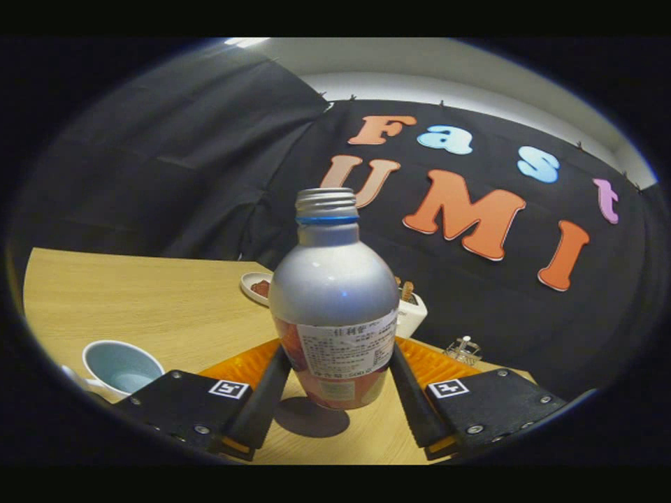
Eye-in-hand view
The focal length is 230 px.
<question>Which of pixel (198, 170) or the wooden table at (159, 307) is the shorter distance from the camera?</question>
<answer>The wooden table at (159, 307)</answer>
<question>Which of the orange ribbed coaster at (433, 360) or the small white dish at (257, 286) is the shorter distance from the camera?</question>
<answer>The orange ribbed coaster</answer>
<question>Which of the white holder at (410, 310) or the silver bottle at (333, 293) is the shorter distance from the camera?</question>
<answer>The silver bottle</answer>
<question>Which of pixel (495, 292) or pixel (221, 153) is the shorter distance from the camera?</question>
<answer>Pixel (495, 292)</answer>
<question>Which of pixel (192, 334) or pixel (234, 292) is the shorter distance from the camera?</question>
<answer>Pixel (192, 334)</answer>
